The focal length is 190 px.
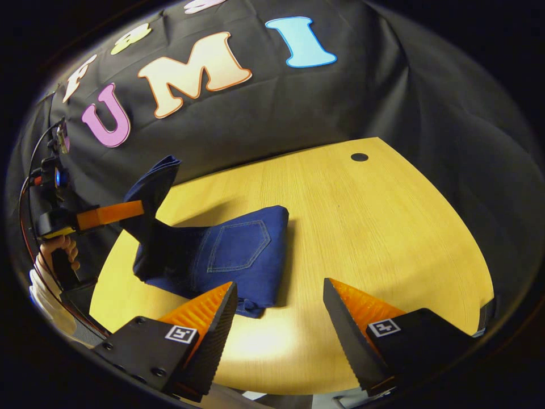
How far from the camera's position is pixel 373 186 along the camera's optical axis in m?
0.41

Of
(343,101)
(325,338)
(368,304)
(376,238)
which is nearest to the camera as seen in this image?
(368,304)

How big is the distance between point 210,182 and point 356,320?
2.304ft

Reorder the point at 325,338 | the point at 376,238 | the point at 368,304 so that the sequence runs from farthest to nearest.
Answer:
the point at 376,238
the point at 325,338
the point at 368,304

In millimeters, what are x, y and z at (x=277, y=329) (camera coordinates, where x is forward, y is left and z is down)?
(234, -7, 232)

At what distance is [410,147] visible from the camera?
57.7 centimetres

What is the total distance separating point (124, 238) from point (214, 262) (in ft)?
2.15

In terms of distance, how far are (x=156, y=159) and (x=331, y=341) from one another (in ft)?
2.90

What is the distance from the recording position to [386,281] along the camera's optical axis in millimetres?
233

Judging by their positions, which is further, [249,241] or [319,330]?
[249,241]

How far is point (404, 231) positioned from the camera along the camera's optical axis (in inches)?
11.29

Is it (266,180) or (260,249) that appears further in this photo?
(266,180)

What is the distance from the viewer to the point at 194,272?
32.5 centimetres

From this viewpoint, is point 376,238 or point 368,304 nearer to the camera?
point 368,304

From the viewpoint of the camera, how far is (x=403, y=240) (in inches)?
10.83

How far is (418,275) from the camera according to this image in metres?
0.21

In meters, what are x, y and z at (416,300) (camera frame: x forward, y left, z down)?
(0.181, -0.228, 0.172)

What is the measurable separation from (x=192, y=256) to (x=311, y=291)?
0.26 metres

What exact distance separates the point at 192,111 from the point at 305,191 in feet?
1.67

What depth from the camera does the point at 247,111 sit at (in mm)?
543

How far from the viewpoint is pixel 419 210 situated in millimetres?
304

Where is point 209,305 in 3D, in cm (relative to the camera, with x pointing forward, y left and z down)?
(10.4, 4.5, 7.9)

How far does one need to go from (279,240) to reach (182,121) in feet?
1.95
